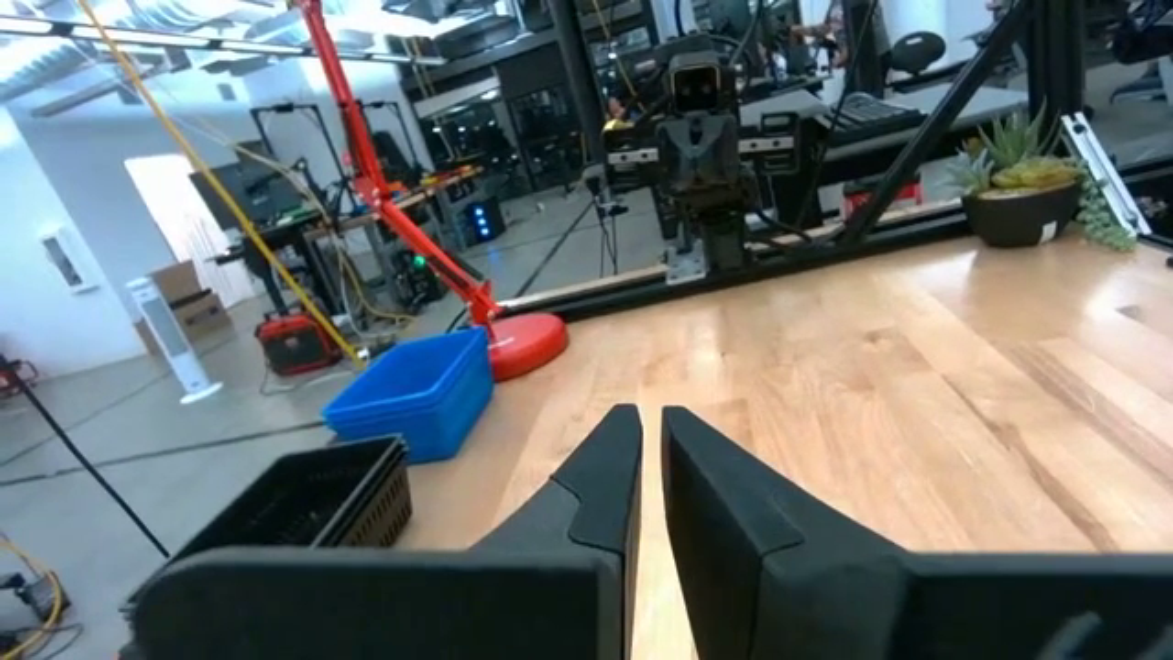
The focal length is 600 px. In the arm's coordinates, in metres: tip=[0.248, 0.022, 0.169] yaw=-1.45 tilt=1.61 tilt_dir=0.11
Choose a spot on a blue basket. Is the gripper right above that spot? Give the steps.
Blue basket: pixel (442, 402)
Going straight down, the gripper lands: below the image
Offset right in the image ≈ -0.177 m
Offset up in the image ≈ 0.366 m
Image right, in the arm's axes = (cos(yaw), sin(yaw)) = (cos(-1.45), sin(-1.45)) = (0.121, -0.993)
Image up, in the arm's axes = (-sin(yaw), cos(yaw)) = (0.993, 0.121)
Move = offset right × image right + offset up × image up = -0.177 × (0.121, -0.993) + 0.366 × (0.993, 0.121) = (0.342, 0.220) m
Target = tip + move = (0.248, 0.022) + (0.342, 0.220) = (0.590, 0.242) m
Distance to move = √(0.342² + 0.220²) = 0.407 m
Lined up (within 0.02 m)? 0.407 ≥ 0.02, so no
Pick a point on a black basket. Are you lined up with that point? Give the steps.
Black basket: pixel (306, 503)
Going straight down, the gripper lands: below the image
Offset right in the image ≈ -0.286 m
Offset up in the image ≈ 0.301 m
Image right, in the arm's axes = (cos(yaw), sin(yaw)) = (cos(-1.45), sin(-1.45)) = (0.121, -0.993)
Image up, in the arm's axes = (-sin(yaw), cos(yaw)) = (0.993, 0.121)
Move = offset right × image right + offset up × image up = -0.286 × (0.121, -0.993) + 0.301 × (0.993, 0.121) = (0.264, 0.320) m
Target = tip + move = (0.248, 0.022) + (0.264, 0.320) = (0.512, 0.342) m
Distance to move = √(0.264² + 0.320²) = 0.415 m
Lined up (within 0.02 m)? 0.415 ≥ 0.02, so no
